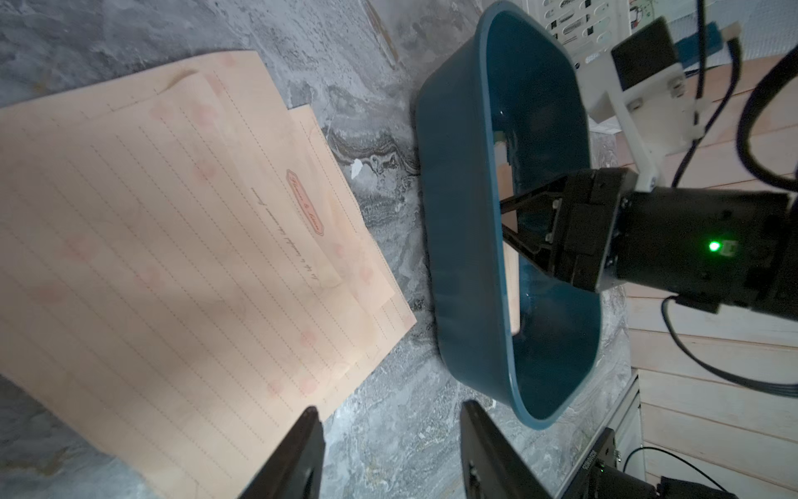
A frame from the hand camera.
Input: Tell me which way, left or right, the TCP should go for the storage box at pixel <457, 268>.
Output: Right, that's it.
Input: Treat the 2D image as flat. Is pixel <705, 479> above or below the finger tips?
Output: In the 2D image, pixel <705, 479> is below the finger tips.
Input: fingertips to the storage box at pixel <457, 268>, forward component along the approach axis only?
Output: The storage box at pixel <457, 268> is 3.4 inches ahead.
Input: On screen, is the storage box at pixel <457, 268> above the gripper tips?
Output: Yes.
